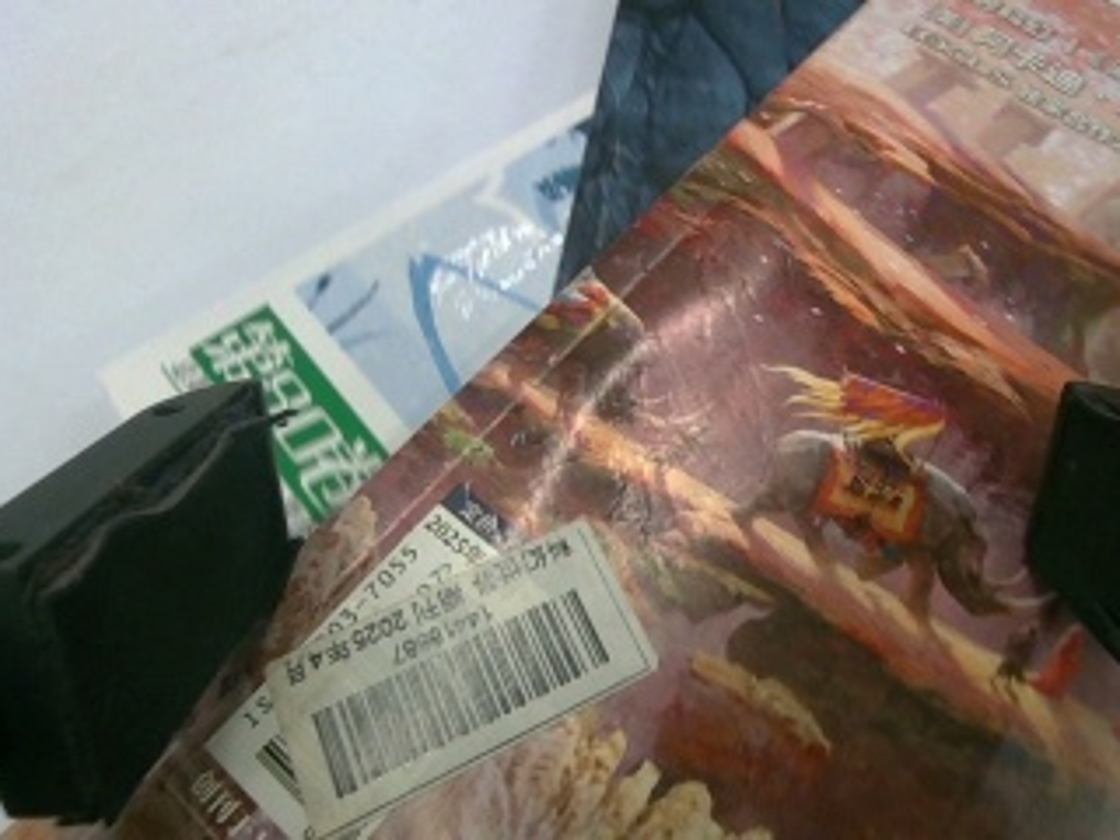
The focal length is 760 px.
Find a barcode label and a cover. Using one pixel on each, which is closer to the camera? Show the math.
Barcode label: pixel (404, 694), depth: about 8.2 cm
Cover: pixel (1020, 208), depth: about 12.4 cm
Comparison: 8.2 < 12.4
Closer: barcode label
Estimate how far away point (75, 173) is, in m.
0.156
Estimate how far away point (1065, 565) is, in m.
0.083
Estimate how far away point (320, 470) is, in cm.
11.1
